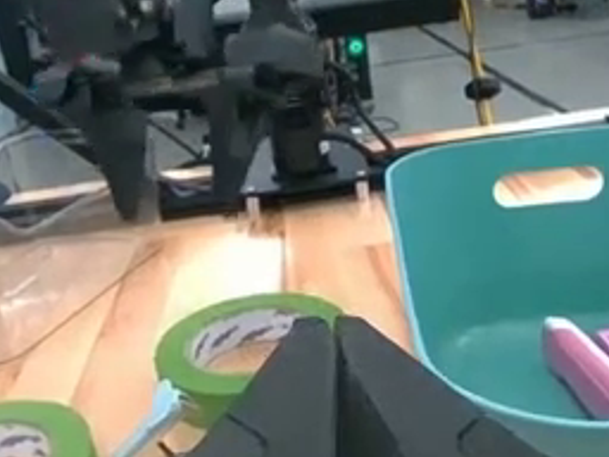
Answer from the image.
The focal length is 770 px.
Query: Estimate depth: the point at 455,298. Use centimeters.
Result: Around 46.6 cm.
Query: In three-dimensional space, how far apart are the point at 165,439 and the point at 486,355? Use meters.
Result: Around 0.189 m.
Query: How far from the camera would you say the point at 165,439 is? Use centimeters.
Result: Around 42.0 cm.
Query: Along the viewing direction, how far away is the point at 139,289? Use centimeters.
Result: Around 62.1 cm.
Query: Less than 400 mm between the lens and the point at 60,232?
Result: No.
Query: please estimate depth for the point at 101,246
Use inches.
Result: Around 24.3 in.
